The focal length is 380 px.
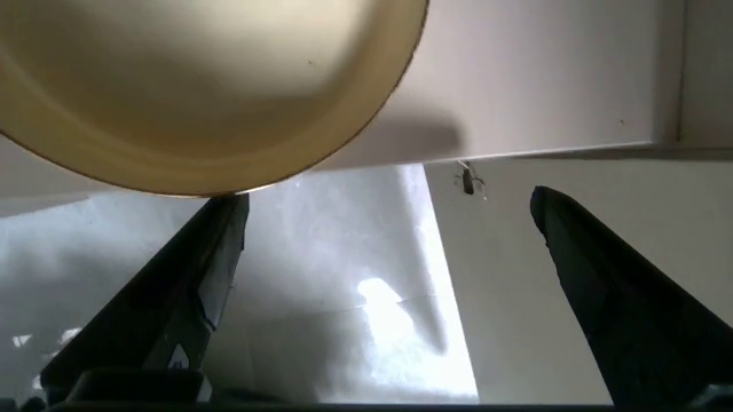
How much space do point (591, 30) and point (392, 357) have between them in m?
0.562

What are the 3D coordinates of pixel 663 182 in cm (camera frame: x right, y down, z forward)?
(12.7, -1.1, 16.1)

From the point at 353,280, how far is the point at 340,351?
0.121 m

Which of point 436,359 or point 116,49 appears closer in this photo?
point 116,49

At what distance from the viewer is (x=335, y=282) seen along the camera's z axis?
562 mm

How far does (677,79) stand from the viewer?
156 millimetres

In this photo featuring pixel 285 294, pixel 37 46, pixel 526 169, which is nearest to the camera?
pixel 37 46

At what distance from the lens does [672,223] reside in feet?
0.520

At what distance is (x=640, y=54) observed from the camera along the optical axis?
166mm

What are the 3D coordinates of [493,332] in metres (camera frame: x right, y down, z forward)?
(0.123, 0.123, 0.370)

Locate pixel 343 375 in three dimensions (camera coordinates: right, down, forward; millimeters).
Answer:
(-40, 273, 610)

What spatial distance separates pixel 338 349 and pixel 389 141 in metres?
0.506

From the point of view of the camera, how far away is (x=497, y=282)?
33.9cm

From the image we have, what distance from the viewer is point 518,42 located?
159mm

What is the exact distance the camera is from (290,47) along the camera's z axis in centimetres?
13.6

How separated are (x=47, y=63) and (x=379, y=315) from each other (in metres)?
0.530

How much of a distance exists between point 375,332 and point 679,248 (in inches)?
19.23

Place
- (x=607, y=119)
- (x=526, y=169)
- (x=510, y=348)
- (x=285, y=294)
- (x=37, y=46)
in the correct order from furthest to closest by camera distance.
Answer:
1. (x=285, y=294)
2. (x=510, y=348)
3. (x=526, y=169)
4. (x=607, y=119)
5. (x=37, y=46)

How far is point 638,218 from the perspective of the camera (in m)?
0.173

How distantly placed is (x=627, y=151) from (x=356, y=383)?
22.20 inches

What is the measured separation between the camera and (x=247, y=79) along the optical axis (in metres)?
0.137

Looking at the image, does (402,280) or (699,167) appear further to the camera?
(402,280)

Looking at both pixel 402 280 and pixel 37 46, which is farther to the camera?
pixel 402 280
